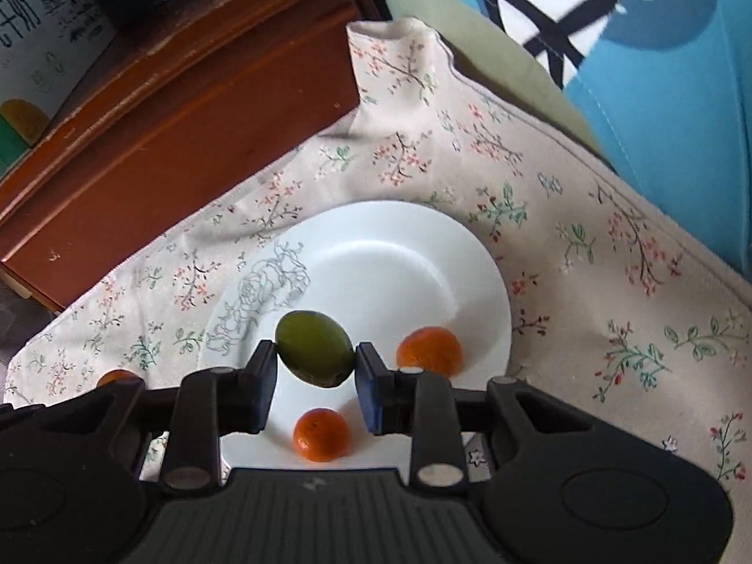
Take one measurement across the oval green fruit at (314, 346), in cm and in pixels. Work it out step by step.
Real size ≈ 2.3 cm
Edge pixels: (293, 374), (335, 321)
Size in the image = √((335 - 293)² + (374 - 321)²) = 68 px
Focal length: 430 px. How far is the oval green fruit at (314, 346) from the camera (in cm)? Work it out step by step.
Depth = focal length × real size / size in the image = 430 × 2.3 / 68 = 14.5 cm
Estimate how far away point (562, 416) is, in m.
0.070
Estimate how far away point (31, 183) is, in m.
0.312
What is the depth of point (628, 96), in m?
0.112
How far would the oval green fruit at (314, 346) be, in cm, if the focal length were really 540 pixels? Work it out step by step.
Depth = focal length × real size / size in the image = 540 × 2.3 / 68 = 18.3 cm
